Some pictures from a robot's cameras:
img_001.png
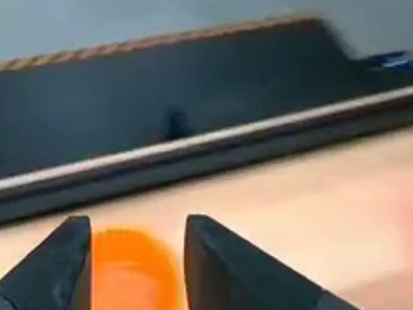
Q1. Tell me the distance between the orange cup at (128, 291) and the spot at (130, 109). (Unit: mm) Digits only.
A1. 638

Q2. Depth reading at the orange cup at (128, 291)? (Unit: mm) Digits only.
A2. 368

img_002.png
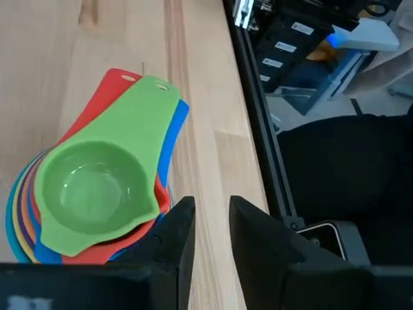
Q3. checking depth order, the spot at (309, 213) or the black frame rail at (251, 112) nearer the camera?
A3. black frame rail at (251, 112)

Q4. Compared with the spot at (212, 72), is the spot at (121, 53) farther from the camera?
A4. no

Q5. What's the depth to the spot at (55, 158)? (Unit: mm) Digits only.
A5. 130

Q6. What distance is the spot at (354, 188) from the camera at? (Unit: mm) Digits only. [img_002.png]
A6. 529

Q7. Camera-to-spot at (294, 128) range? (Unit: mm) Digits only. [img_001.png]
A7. 473

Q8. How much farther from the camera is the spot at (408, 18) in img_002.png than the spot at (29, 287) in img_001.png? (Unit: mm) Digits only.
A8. 751

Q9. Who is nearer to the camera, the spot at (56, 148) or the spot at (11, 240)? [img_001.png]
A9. spot at (11, 240)

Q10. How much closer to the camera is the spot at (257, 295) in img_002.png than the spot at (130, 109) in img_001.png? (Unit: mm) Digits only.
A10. 904

